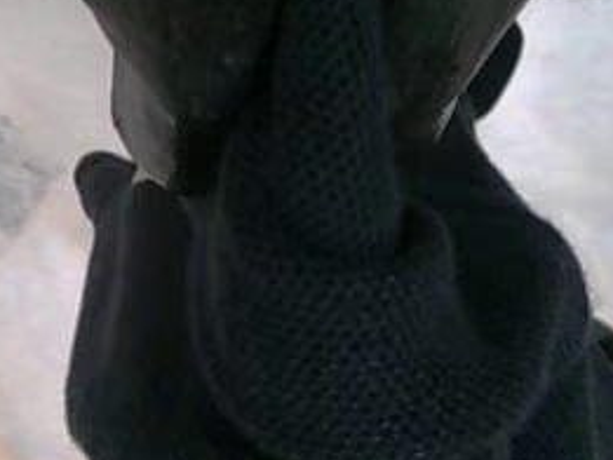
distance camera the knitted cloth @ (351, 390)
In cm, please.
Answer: 6.2 centimetres, roughly.
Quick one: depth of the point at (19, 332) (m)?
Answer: Estimated at 0.844 metres.
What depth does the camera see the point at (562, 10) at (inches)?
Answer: Its depth is about 31.9 inches.
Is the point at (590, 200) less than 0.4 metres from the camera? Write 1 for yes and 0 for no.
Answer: 0
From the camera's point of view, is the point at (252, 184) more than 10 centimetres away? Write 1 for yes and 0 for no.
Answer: 0
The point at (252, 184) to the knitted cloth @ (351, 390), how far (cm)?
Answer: Roughly 1.5 centimetres in a straight line.
